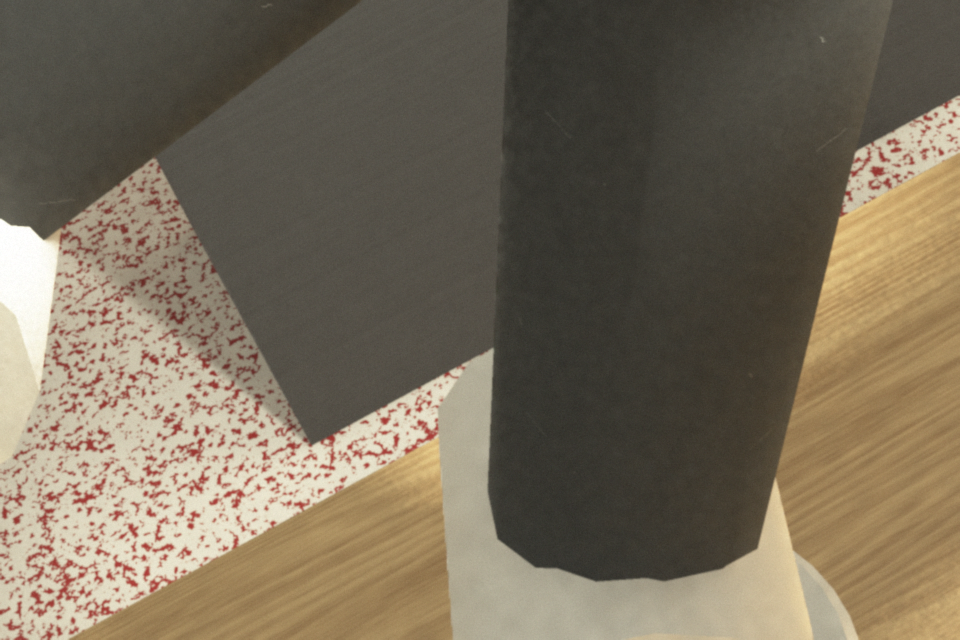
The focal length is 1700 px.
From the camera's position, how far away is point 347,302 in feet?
4.813

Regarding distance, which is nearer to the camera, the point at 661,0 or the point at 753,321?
the point at 661,0

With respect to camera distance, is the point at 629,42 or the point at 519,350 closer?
the point at 629,42

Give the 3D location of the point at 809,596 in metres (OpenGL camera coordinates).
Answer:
(0.116, -0.097, -0.601)

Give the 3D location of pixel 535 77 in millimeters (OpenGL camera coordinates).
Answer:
(12, 52, -369)

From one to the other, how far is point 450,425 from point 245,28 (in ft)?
0.809

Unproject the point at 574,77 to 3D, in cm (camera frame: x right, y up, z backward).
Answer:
(2.0, 5.0, -35.5)

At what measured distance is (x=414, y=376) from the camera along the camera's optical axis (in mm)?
1561

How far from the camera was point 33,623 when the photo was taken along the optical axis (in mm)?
1508

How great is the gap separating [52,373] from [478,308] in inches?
18.22

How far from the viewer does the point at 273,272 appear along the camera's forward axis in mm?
1409

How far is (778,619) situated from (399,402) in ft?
3.616

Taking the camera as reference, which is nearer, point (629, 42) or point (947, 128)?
point (629, 42)

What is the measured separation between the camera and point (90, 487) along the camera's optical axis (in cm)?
159.7

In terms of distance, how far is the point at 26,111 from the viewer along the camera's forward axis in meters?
0.334

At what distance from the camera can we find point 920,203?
0.754m

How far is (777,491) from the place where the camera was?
542 millimetres

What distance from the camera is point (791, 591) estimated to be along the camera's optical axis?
0.501 m

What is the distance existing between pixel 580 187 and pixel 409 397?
3.957ft

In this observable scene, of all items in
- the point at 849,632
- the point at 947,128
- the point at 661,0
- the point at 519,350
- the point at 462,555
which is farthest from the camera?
the point at 947,128

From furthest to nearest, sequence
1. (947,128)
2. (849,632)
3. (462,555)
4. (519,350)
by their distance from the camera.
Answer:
(947,128) → (849,632) → (462,555) → (519,350)

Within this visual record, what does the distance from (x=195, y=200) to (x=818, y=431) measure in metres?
0.747

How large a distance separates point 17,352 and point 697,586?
20.6 cm
